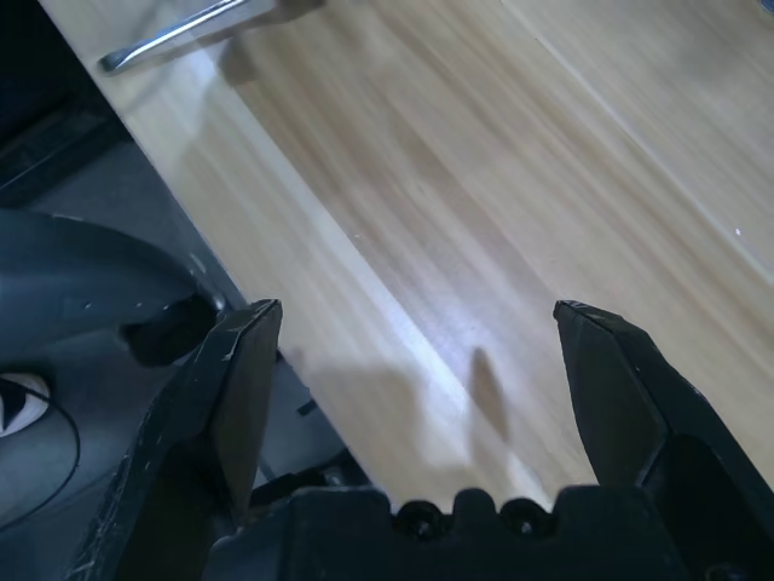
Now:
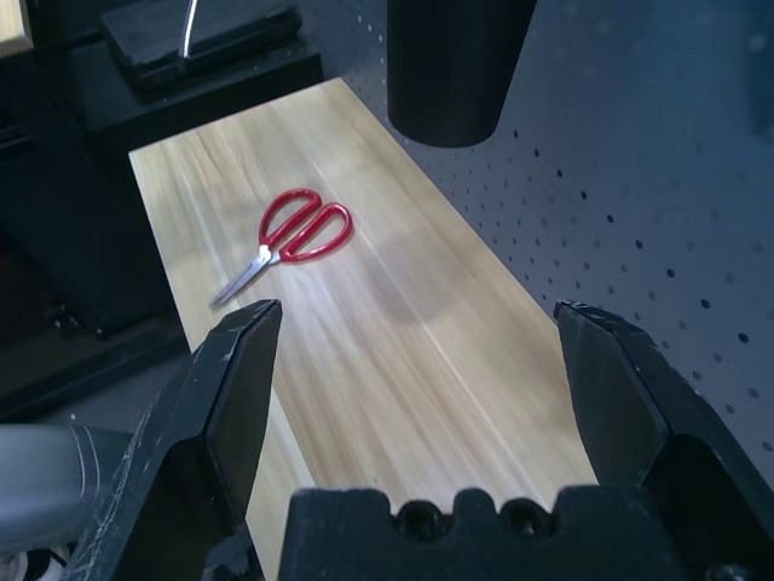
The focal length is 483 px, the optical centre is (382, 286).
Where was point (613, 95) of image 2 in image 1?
out of view
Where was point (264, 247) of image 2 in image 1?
out of view
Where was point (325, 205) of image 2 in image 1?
out of view
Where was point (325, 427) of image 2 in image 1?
[326, 125]
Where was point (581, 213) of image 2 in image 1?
out of view
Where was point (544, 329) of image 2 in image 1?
out of view
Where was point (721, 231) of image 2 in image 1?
out of view
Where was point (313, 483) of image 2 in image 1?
[325, 207]
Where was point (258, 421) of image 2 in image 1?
on the gripper
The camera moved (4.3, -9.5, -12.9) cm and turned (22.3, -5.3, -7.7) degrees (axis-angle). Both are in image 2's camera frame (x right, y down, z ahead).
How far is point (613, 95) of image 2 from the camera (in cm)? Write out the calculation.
Match in image 1: out of view, so can't triangulate
Estimated depth ≈ 25.8 cm
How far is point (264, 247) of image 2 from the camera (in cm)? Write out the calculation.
Match in image 1: out of view, so can't triangulate
Estimated depth ≈ 47.4 cm
